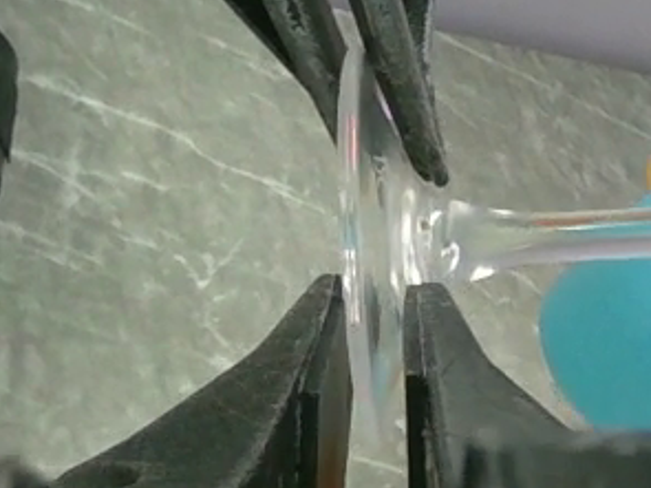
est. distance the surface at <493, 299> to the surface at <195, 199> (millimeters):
197
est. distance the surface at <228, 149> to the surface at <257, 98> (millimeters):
54
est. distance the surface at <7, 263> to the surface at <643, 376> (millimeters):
319
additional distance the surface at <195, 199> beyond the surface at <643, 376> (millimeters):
241
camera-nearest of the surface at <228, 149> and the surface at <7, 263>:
surface at <7, 263>
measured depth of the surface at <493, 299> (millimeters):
608
